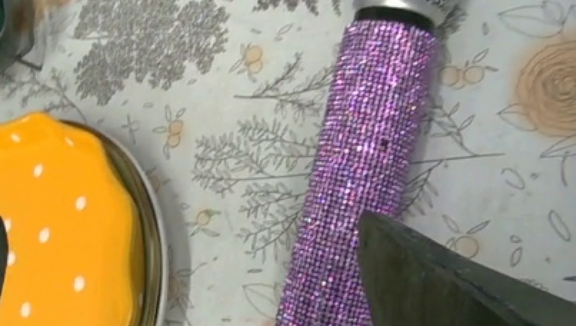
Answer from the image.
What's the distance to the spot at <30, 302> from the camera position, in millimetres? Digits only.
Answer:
324
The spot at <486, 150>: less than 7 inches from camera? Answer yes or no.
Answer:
no
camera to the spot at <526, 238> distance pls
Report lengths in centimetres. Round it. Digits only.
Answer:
26
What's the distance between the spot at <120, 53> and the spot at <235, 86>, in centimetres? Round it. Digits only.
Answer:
10
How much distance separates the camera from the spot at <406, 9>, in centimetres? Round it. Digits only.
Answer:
27
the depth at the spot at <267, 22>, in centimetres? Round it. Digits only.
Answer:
34
